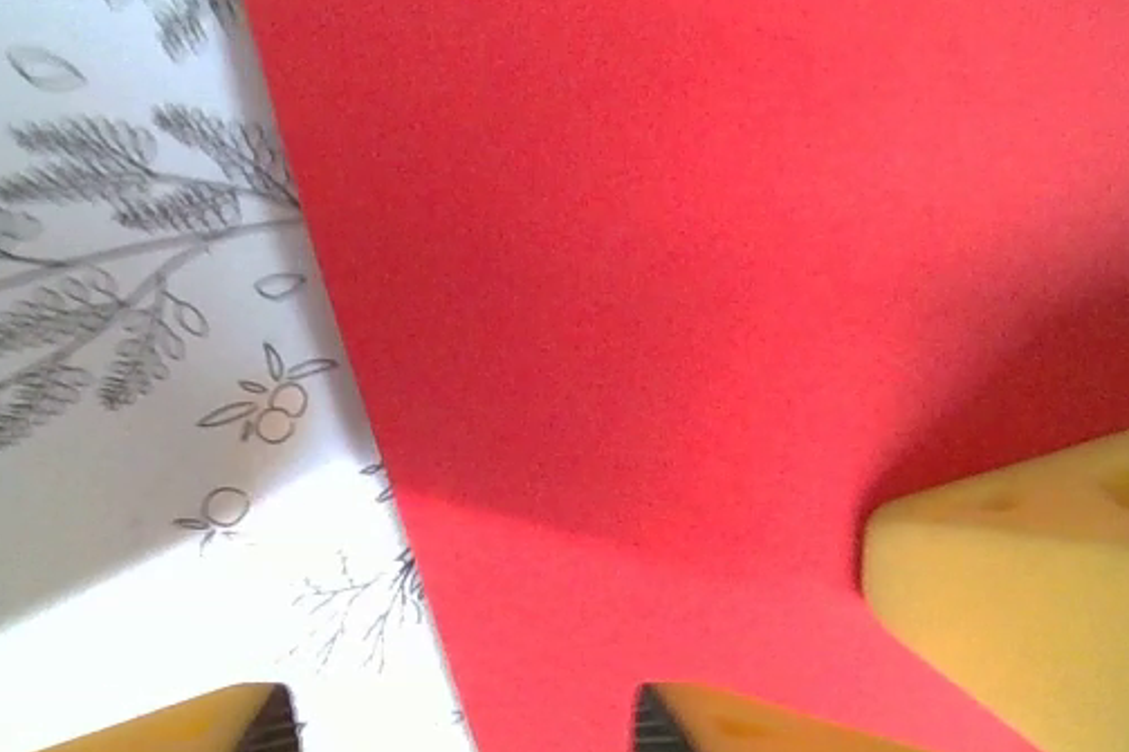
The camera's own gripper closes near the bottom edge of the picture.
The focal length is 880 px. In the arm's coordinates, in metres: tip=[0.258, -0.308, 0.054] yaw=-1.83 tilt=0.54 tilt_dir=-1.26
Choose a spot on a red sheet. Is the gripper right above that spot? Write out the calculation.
Red sheet: pixel (735, 185)
Spot straight below the gripper: (342, 595)
Error right in the picture ≈ 0.031 m
Error up in the picture ≈ 0.056 m
Picture right, in the arm's axes = (cos(yaw), sin(yaw)) = (cos(-1.83), sin(-1.83)) = (-0.256, -0.967)
Picture up, in the arm's axes = (-sin(yaw), cos(yaw)) = (0.967, -0.256)
Move = error right × picture right + error up × picture up = 0.031 × (-0.256, -0.967) + 0.056 × (0.967, -0.256) = (0.046, -0.044) m
Goal = tip + move = (0.258, -0.308) + (0.046, -0.044) = (0.304, -0.352) m
Length of the move = √(0.046² + (-0.044)²) = 0.064 m
Lined up (within 0.02 m)? 0.064 ≥ 0.02, so no
